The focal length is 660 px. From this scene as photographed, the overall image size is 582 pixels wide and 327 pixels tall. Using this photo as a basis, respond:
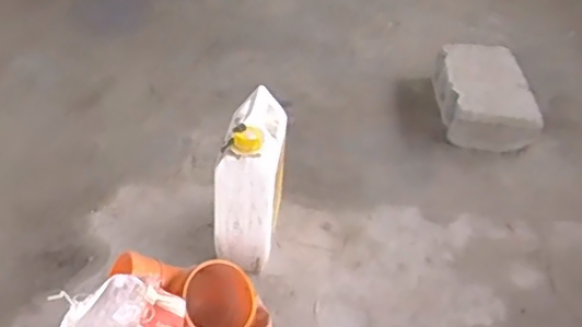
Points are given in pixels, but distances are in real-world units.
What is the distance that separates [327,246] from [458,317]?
265 millimetres

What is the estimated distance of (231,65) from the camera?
1.74 metres

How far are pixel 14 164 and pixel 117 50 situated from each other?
55.8 centimetres

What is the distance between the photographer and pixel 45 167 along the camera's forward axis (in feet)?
4.69

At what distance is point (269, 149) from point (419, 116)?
708 mm

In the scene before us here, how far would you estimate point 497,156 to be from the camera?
1564 millimetres

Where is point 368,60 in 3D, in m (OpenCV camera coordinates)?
(0.213, -0.287, 1.887)

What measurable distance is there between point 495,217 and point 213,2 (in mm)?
1098

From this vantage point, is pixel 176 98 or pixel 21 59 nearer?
pixel 176 98

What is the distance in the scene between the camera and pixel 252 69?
5.638 feet

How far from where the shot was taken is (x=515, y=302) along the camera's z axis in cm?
116.2

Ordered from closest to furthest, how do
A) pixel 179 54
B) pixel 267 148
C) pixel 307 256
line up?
1. pixel 267 148
2. pixel 307 256
3. pixel 179 54

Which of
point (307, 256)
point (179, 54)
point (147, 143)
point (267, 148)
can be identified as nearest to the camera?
point (267, 148)

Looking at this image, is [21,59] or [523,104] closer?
[523,104]

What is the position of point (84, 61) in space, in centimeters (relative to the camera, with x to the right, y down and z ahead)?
(-57.2, -28.2, 182.2)

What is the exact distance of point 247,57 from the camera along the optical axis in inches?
69.42

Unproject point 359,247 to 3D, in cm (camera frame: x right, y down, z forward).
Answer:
(12.7, 15.8, 125.3)

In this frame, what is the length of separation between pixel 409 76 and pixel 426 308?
877 mm

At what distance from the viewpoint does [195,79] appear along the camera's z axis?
169.5 cm

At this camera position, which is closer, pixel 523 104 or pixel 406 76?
pixel 523 104

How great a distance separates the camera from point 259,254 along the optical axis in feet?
3.75

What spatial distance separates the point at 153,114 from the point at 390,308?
2.550 feet

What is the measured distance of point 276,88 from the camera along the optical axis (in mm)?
1697
